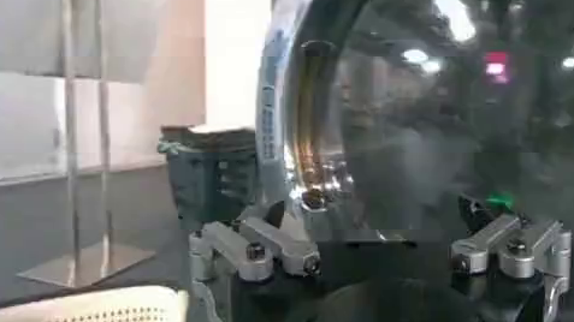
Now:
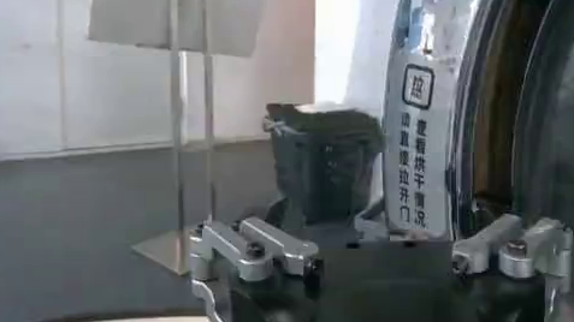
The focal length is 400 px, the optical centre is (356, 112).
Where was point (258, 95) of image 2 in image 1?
[148, 121]
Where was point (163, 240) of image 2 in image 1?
[55, 264]
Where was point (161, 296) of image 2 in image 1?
hidden
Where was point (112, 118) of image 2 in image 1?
out of view
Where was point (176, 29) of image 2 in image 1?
[70, 59]
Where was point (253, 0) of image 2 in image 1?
[146, 32]
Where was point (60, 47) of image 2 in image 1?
out of view
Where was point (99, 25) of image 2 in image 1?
out of view
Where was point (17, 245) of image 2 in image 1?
out of view
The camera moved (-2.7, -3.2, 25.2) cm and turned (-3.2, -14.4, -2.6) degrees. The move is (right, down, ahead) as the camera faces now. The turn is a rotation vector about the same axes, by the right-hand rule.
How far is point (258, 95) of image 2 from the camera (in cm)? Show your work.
In image 1: (148, 121)
Lens distortion: small
Corrected for the turn = (148, 121) rotated by (3.2, 14.4, 2.6) degrees = (263, 92)
Parallax in x = 263 - 258 = 5 px, too small to triangulate
Estimated depth ~ 301.4 cm
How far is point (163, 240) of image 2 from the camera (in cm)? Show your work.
In image 1: (55, 264)
Lens distortion: small
Corrected for the turn = (55, 264) rotated by (3.2, 14.4, 2.6) degrees = (188, 211)
Parallax in y = 211 - 240 = -29 px
Pixels from centre = 211 - 112 = 99 px
Depth = (focal length * move down - pixels from centre * move ahead) / parallax = (400 * (-3.2) - 99 * 25.2) / (-29) = (-1280 - 2494.8) / (-29) = -3774.8 / (-29) = 130.2 cm
